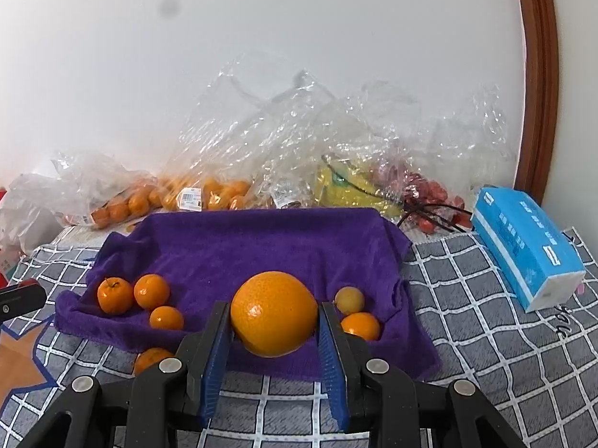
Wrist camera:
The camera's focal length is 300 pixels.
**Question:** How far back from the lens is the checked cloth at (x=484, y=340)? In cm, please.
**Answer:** Looks like 20.4 cm.

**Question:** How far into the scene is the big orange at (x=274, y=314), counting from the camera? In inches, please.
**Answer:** It's about 4.0 in away.

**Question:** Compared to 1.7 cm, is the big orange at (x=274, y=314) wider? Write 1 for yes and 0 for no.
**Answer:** 1

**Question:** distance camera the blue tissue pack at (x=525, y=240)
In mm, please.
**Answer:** Roughly 221 mm from the viewpoint.

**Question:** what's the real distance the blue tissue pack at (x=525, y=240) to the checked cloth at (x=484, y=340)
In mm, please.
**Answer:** ~114 mm

